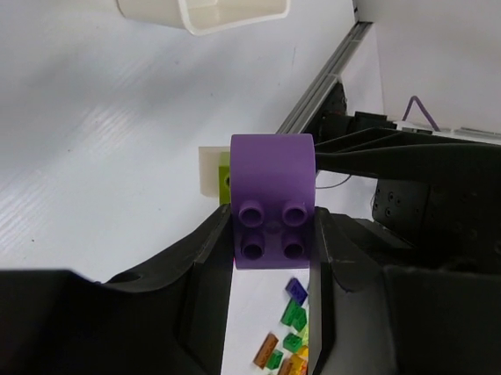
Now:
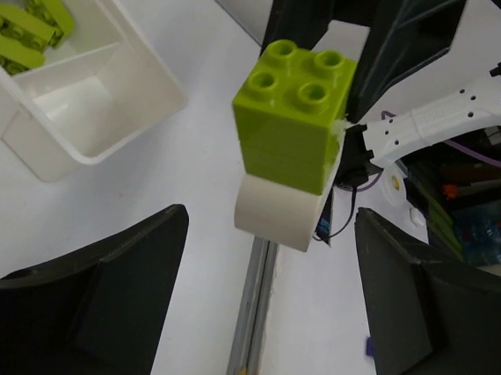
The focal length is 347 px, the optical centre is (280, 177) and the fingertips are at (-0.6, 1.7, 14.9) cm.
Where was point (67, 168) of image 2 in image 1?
[161, 19]
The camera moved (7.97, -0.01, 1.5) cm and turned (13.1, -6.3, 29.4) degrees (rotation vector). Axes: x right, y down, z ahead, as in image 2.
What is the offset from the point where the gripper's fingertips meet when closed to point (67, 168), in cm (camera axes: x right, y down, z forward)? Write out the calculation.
Same point in image 1: (161, 19)
Lens distortion: small
Without the rotation = (161, 19) rotated by (-13.1, 6.3, -29.4) degrees = (169, 169)
Parallax in x = 169 - 67 = 102 px
Pixels from centre = 169 - 280 = -111 px
Depth = (focal length · move right - pixels from centre · move ahead) / parallax = (347 · 7.97 - (-111) · 1.5) / 102 = (2765.59 - (-166.5)) / 102 = 2932.09 / 102 = 28.7 cm
Right of the camera ≈ -17.8 cm
Down from the camera ≈ -0.7 cm
From the fingertips = (right, down, depth) - fingertips = (-17.8, -0.7, 28.7) - (-0.6, 1.7, 14.9) = (-17.2, -2.4, 13.8) cm
Is that point where the fingertips would close? no
